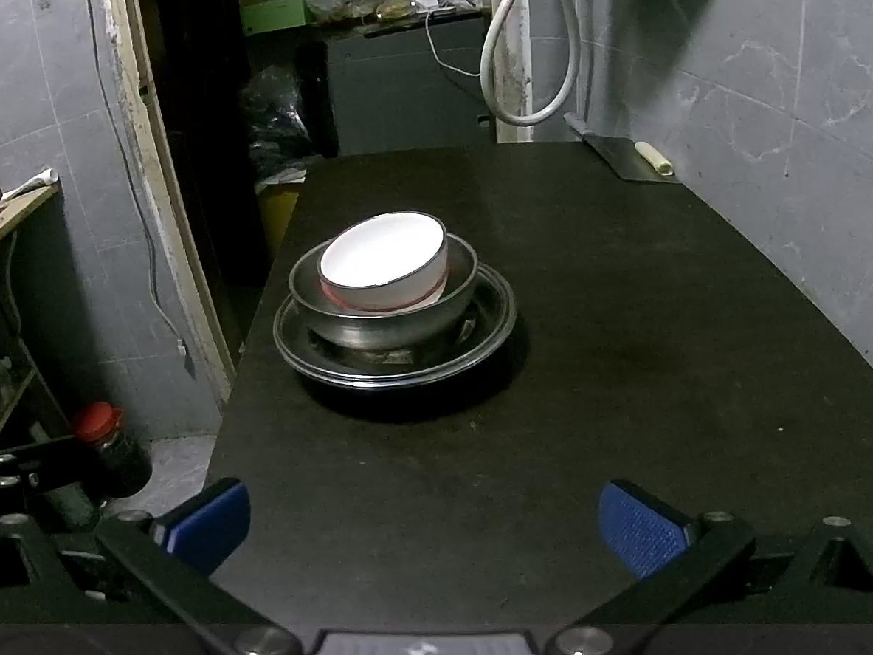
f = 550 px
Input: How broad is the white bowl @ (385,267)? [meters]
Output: 0.085 meters
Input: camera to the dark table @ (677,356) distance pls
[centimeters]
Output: 35.5 centimeters
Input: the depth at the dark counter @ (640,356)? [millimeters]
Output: 358 millimeters
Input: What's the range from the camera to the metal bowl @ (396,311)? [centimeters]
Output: 34.0 centimeters
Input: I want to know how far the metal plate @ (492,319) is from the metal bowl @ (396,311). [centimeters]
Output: 6.4 centimeters
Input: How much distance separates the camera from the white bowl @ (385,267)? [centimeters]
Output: 33.8 centimeters
